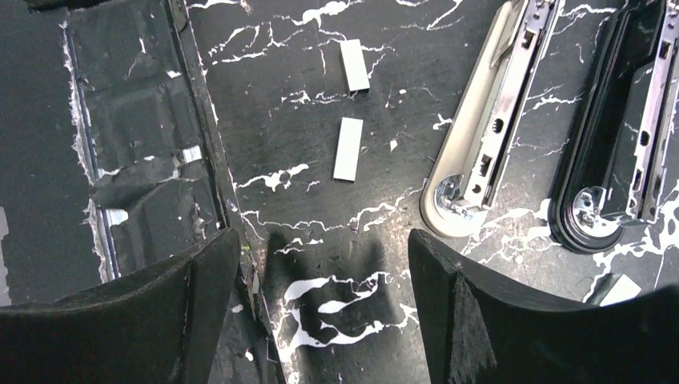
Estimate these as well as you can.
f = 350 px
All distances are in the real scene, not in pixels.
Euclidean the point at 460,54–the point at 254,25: 13 centimetres
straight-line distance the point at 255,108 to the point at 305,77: 4 centimetres
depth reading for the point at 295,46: 22 centimetres
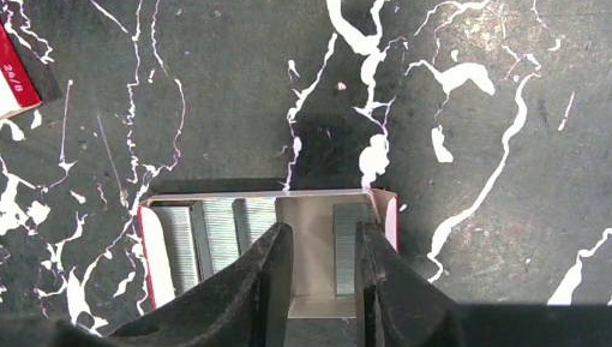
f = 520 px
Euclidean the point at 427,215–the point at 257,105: 6 centimetres
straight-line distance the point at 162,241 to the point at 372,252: 7 centimetres
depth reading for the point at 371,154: 15 centimetres
